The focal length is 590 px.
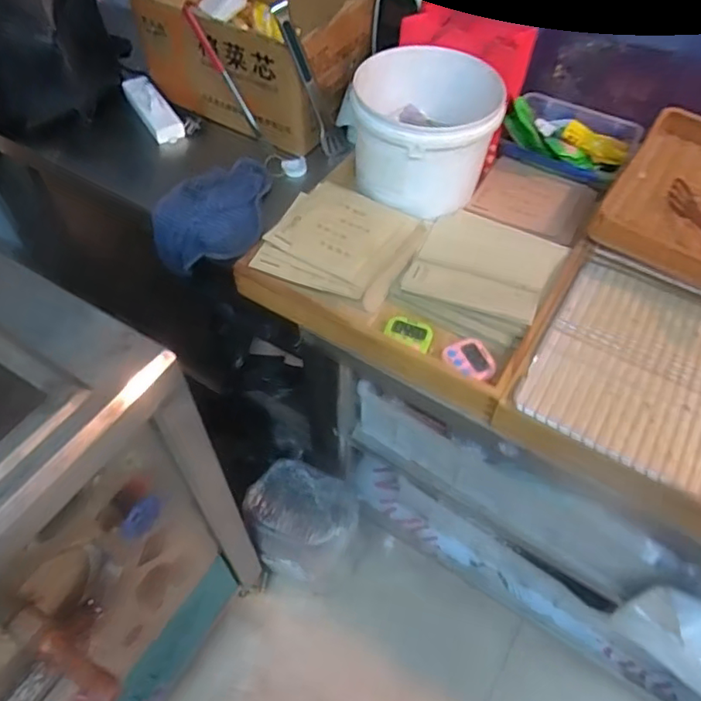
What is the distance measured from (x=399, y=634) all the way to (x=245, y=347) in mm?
732

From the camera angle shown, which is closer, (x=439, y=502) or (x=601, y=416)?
(x=601, y=416)

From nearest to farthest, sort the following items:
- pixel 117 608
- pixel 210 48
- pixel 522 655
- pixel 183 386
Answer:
pixel 183 386, pixel 117 608, pixel 210 48, pixel 522 655

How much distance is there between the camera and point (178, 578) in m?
0.94

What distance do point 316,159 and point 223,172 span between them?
0.19m

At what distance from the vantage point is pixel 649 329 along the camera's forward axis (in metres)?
0.78

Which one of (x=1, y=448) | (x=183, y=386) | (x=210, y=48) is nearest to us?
(x=1, y=448)

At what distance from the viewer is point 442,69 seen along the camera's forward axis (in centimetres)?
92.5

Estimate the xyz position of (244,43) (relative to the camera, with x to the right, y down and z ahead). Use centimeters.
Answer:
(-17.4, -50.5, 96.4)

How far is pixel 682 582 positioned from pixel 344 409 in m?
0.57

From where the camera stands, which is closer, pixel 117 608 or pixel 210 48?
pixel 117 608

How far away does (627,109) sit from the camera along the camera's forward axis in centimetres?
107.6

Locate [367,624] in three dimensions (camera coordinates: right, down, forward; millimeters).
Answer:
(38, 617, 1319)

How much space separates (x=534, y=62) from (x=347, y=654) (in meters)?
1.30

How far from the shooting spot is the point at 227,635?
4.261 ft

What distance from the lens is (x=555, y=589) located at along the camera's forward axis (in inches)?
46.78

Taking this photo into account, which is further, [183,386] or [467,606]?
[467,606]

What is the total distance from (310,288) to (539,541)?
584 mm

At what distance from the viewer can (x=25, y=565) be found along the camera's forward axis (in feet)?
1.97

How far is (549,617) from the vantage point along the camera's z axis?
1.22 meters

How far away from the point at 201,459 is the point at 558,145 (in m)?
0.73

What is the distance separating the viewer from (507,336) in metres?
0.79

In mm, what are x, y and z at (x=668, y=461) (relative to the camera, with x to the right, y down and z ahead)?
(352, 123, 648)
